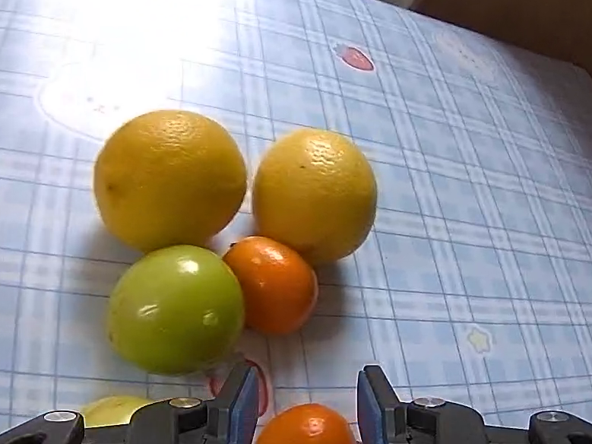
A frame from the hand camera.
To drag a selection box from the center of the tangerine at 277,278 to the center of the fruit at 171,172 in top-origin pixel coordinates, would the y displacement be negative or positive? Negative.
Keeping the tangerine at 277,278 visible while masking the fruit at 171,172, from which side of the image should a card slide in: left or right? Left.
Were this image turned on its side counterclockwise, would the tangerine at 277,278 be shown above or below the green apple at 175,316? Above.
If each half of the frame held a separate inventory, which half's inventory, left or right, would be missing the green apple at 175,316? Right.
